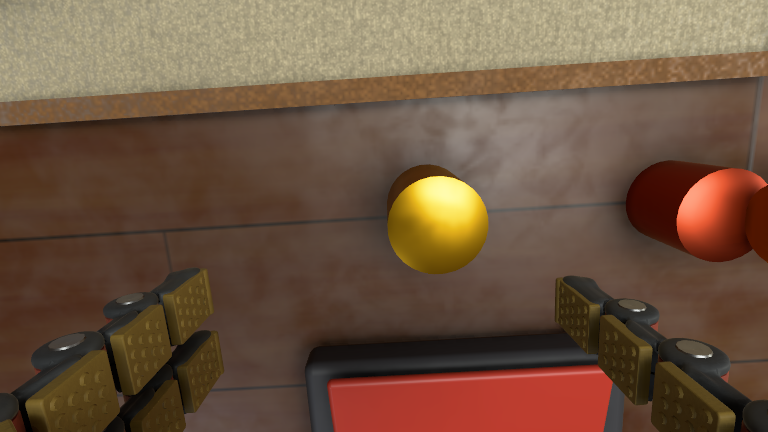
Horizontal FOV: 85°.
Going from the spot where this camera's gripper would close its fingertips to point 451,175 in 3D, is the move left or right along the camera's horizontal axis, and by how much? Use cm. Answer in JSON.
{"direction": "right", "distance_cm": 4.1}

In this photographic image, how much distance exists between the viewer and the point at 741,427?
0.09 meters

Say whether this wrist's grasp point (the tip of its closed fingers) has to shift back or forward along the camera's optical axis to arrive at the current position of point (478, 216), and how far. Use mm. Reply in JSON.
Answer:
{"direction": "forward", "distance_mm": 80}

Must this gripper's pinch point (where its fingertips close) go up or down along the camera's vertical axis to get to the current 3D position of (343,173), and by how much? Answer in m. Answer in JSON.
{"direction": "up", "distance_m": 0.068}

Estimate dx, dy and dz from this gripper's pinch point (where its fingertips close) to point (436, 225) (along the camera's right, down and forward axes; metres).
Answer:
(0.030, -0.031, 0.079)

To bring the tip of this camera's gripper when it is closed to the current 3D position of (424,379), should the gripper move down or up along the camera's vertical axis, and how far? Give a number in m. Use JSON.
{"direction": "down", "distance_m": 0.076}

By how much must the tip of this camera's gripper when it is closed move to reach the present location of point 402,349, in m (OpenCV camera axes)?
(0.014, 0.066, 0.156)

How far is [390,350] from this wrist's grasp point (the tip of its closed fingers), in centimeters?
16.9

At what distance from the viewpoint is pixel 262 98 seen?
0.29m

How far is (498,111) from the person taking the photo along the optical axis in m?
0.30

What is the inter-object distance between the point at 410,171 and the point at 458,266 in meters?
0.08

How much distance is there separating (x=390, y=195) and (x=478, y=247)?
73 mm

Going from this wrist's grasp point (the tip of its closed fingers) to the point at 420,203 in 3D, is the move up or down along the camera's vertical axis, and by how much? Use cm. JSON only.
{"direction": "up", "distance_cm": 4.4}

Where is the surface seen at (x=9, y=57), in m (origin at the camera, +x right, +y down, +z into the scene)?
(-0.257, -0.109, 0.288)

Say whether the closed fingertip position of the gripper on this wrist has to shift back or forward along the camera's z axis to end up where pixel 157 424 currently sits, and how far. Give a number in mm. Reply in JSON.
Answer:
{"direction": "back", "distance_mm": 43}

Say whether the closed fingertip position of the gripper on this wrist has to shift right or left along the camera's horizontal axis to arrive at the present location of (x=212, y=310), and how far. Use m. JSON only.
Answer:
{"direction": "left", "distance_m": 0.066}

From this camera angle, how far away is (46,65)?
0.29 m

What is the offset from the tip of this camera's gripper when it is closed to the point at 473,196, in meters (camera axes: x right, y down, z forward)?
(0.052, -0.048, 0.078)

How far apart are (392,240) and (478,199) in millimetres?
56

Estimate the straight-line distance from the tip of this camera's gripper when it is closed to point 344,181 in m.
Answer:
0.17
